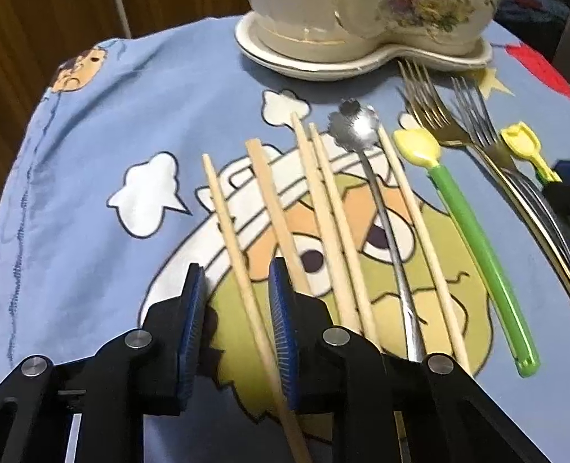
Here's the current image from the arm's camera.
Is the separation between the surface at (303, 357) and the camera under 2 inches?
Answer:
Nope
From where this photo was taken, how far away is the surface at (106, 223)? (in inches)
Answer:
5.4
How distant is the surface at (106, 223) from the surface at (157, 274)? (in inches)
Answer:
1.4
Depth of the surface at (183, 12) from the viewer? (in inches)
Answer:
22.4
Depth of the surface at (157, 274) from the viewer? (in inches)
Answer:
5.0
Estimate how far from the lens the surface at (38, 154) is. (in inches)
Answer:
5.9
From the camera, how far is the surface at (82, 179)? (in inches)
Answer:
5.8
